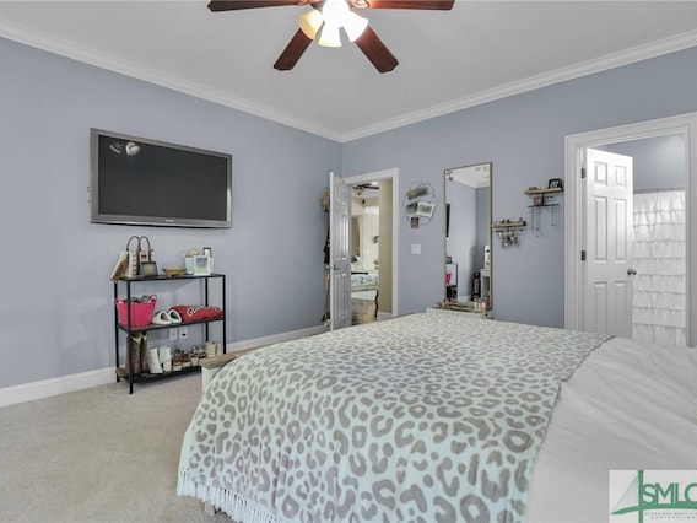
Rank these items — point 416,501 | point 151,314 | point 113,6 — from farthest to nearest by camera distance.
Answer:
point 151,314 → point 113,6 → point 416,501

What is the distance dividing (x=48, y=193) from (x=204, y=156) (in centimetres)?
129

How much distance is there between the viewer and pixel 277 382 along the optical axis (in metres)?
1.31

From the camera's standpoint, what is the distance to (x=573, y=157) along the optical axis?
10.7ft

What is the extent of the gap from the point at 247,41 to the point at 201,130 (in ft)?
3.85

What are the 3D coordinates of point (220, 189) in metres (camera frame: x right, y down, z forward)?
(-1.29, -0.72, 3.71)

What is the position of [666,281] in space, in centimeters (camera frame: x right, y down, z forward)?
(351, 22, 414)

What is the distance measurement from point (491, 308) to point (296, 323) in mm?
2269

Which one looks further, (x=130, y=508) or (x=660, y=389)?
(x=130, y=508)

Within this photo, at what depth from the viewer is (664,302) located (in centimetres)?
415

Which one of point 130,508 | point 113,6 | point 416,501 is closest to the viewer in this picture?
point 416,501

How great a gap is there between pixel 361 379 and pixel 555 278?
2807 millimetres

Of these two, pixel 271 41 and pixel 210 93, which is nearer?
pixel 271 41

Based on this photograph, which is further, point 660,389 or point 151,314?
point 151,314

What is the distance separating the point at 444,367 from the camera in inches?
53.8

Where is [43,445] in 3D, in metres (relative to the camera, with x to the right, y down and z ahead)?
(-1.75, 1.05, 2.09)

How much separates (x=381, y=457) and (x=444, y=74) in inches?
130

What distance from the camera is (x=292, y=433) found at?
1.20 m

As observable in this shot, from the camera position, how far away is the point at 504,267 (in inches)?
145

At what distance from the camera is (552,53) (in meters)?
3.01

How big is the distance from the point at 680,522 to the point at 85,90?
4017 mm

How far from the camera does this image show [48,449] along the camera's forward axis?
6.70 ft

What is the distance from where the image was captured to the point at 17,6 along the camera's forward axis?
2391 mm
